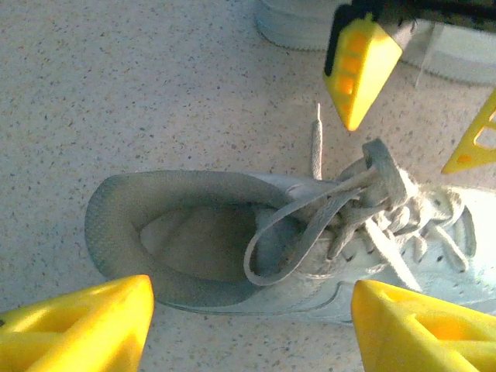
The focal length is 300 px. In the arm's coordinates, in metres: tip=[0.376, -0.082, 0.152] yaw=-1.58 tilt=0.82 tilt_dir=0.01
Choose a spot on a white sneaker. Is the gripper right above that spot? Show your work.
White sneaker: pixel (457, 267)
Going straight down, the gripper lands at: (254, 296)
Error right in the picture: about 0.111 m
Error up in the picture: about 0.015 m
Picture right, in the arm's axes = (cos(yaw), sin(yaw)) = (cos(-1.58), sin(-1.58)) = (-0.009, -1.000)
Picture up, in the arm's axes = (-sin(yaw), cos(yaw)) = (1.000, -0.009)
Move = error right * picture right + error up * picture up = 0.111 * (-0.009, -1.000) + 0.015 * (1.000, -0.009) = (0.014, -0.111) m
Goal = tip + move = (0.376, -0.082) + (0.014, -0.111) = (0.390, -0.193) m
Distance to move = sqrt(0.014^2 + (-0.111)^2) = 0.112 m
Lined up (within 0.02 m)? 0.112 >= 0.02, so no
